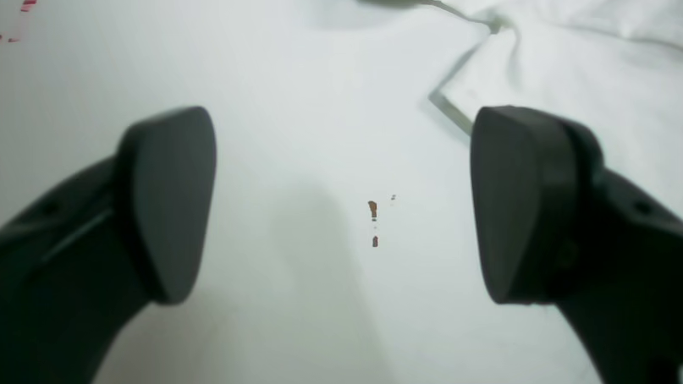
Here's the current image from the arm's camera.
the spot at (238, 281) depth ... 21.6 centimeters
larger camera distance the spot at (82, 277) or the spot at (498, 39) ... the spot at (498, 39)
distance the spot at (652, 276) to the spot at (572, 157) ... 2.2 centimeters
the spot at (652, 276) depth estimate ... 6.7 centimeters
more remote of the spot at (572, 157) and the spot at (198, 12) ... the spot at (198, 12)
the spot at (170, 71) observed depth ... 28.3 centimeters
